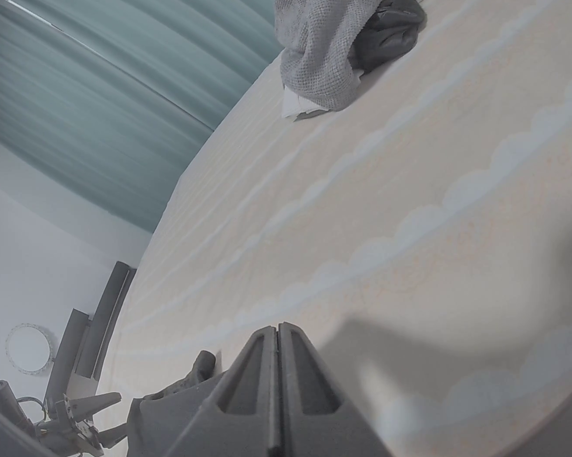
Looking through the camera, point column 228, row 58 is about 42.8 in away.
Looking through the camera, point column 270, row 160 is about 11.0 in away.
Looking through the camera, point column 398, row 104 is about 5.7 in away.
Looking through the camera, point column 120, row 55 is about 38.0 in away.
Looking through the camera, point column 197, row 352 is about 7.9 in away.
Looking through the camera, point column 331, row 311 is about 4.7 in away.
